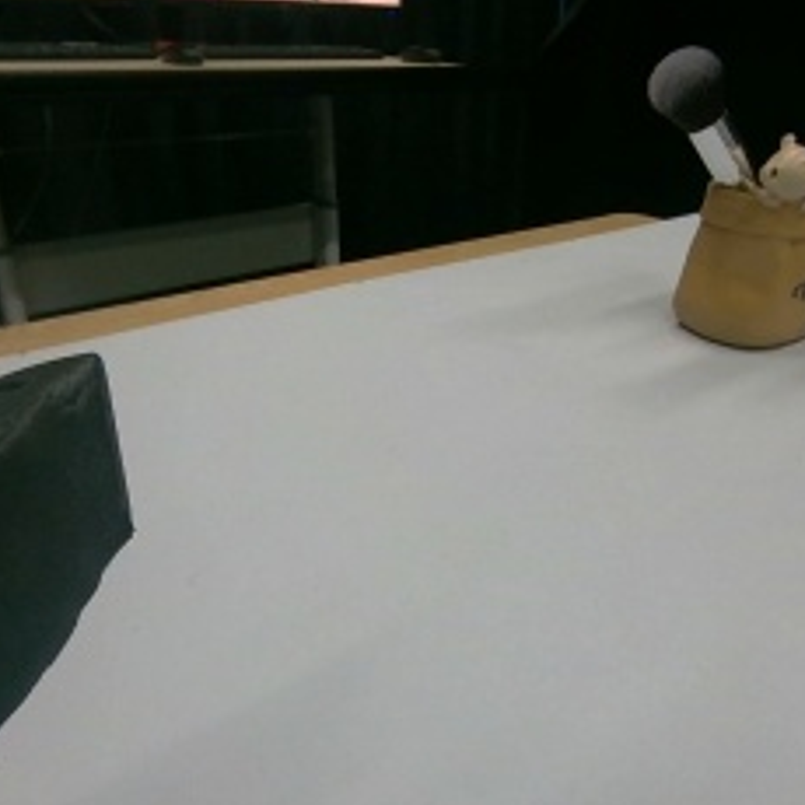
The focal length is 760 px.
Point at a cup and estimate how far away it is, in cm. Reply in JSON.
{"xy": [761, 257], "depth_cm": 38.5}
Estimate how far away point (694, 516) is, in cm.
26.6
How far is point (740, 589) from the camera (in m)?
0.230
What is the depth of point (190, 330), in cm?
40.8
